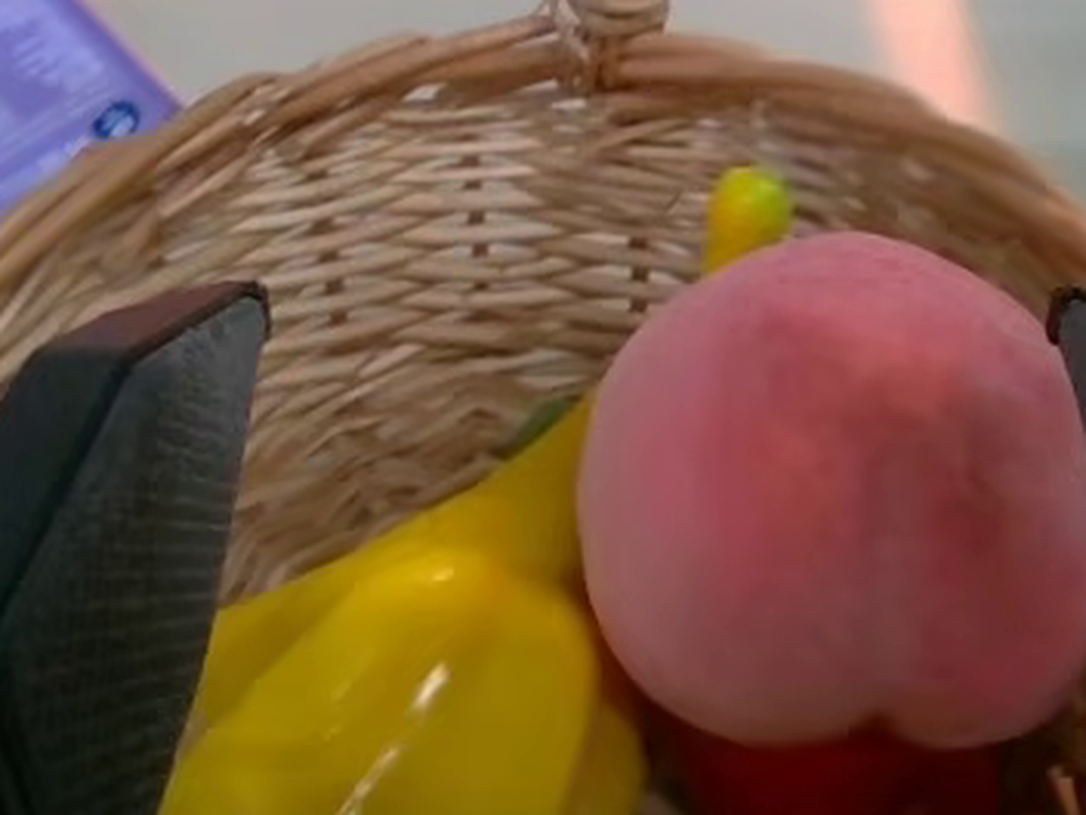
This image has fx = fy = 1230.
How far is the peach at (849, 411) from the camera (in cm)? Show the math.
True size ≈ 6.0 cm
Endpoints: (849, 233), (849, 727)
Size in pixels = 727 − 233 = 494 px
Distance from the camera = focal length × true size ÷ size in pixels = 1230 × 6.0 ÷ 494 = 14.9 cm
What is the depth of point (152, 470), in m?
0.08
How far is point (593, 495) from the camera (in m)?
0.16
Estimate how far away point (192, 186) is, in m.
0.22
